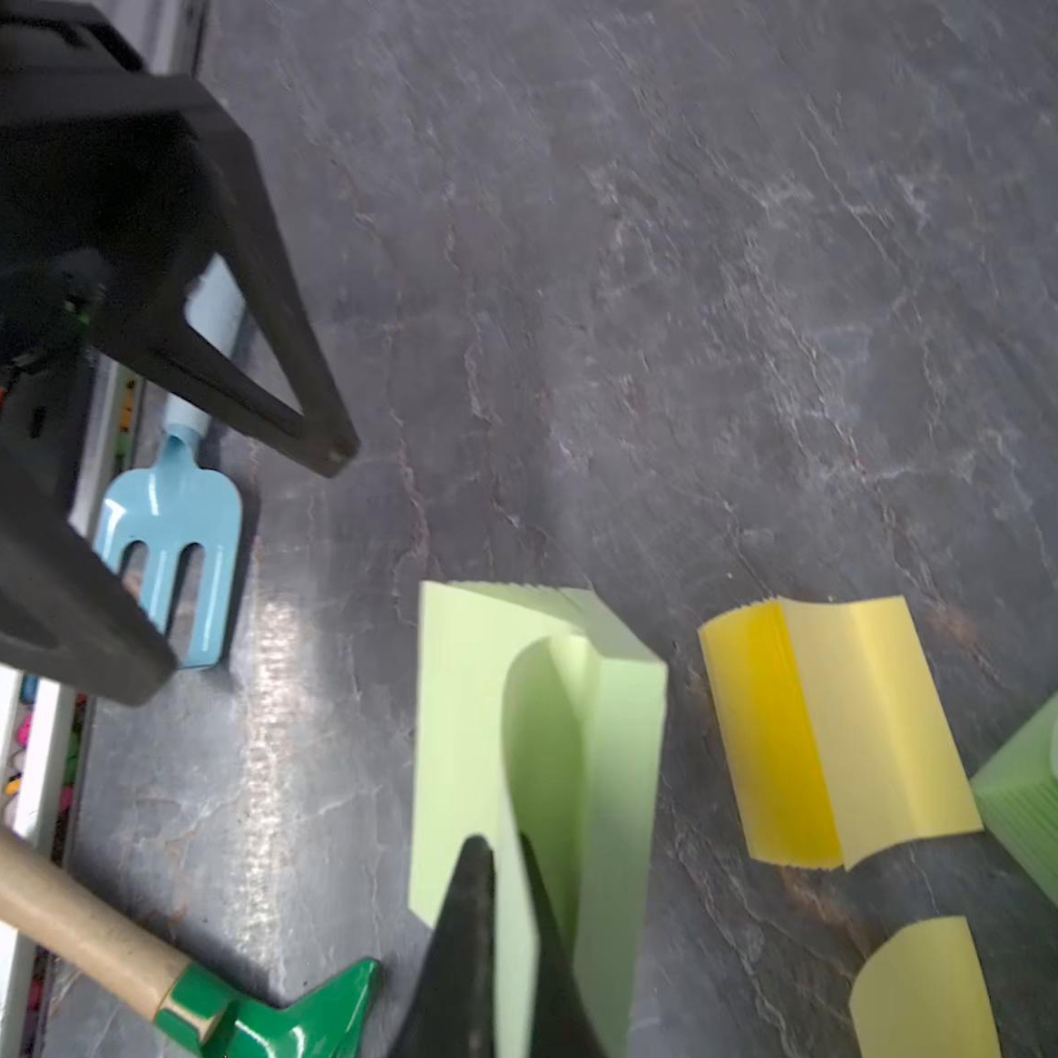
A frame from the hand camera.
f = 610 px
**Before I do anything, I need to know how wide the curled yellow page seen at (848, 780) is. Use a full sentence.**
The physical width of the curled yellow page seen at (848, 780) comes out to 80 millimeters.

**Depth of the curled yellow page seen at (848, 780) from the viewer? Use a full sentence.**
The curled yellow page seen at (848, 780) appears at a camera distance of 205 millimeters.

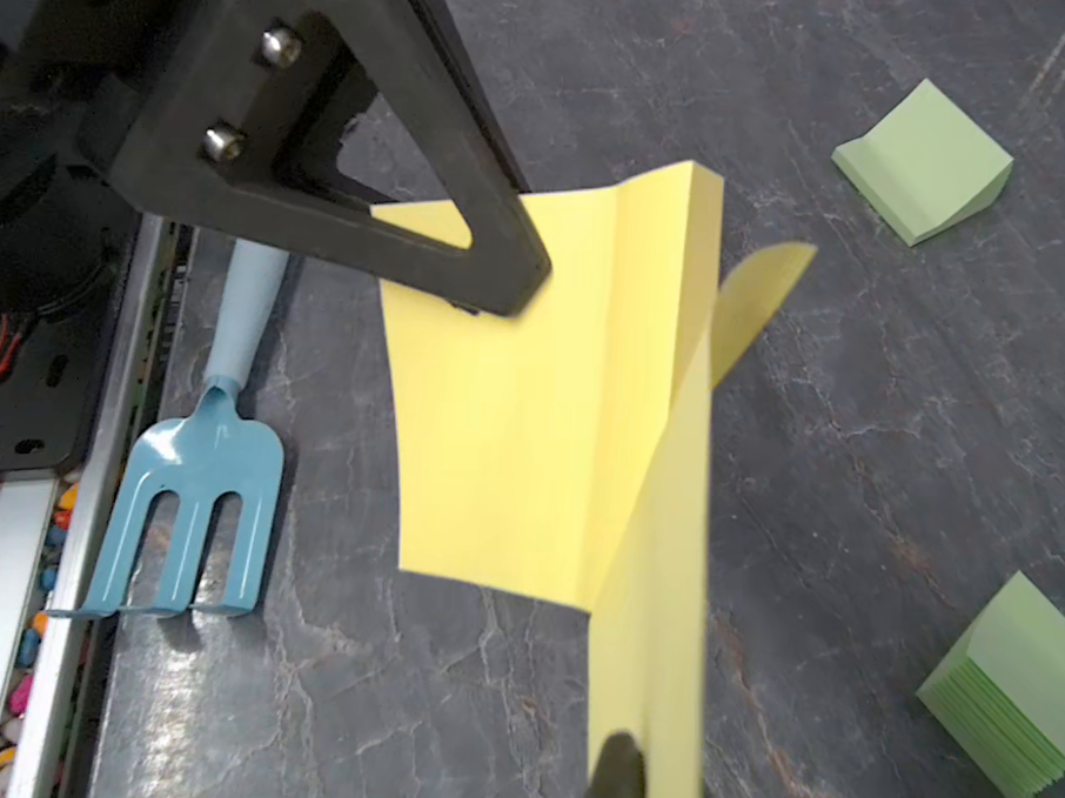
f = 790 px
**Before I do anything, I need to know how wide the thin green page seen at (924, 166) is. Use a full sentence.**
The physical width of the thin green page seen at (924, 166) comes out to 78 millimeters.

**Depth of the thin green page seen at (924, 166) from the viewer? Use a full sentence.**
The thin green page seen at (924, 166) appears at a camera distance of 491 millimeters.

